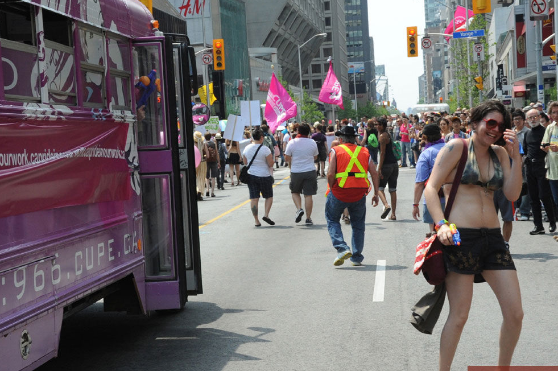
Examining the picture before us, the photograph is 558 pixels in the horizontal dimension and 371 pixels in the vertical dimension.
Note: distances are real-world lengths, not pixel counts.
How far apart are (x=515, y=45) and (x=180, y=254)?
58.3 m

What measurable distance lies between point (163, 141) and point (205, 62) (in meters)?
36.0

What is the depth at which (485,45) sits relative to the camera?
5258 centimetres

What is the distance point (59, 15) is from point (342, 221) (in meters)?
10.9

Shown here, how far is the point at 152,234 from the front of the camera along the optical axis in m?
7.53

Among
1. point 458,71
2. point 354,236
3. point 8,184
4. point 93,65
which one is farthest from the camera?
point 458,71

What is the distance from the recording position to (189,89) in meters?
7.86

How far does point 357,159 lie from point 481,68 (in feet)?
137

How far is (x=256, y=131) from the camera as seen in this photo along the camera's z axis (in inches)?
644

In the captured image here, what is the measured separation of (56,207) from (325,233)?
969cm

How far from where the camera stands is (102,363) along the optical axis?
674 cm

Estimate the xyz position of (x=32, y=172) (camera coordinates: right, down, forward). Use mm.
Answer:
(-1459, -79, 4981)

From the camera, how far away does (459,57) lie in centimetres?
5995

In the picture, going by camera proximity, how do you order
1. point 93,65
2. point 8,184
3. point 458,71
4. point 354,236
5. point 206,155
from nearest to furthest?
point 8,184
point 93,65
point 354,236
point 206,155
point 458,71

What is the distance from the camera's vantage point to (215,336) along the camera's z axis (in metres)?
7.49

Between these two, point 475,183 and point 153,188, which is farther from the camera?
point 153,188

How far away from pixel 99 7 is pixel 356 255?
5.68m

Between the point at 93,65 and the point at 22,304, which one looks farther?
the point at 93,65

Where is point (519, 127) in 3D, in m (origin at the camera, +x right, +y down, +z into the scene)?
(3.81, -0.92, 13.27)

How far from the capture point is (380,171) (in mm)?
16265

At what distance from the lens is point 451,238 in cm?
495

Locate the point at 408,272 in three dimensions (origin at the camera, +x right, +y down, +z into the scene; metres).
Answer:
(1.59, 1.07, 10.25)

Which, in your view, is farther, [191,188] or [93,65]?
[191,188]
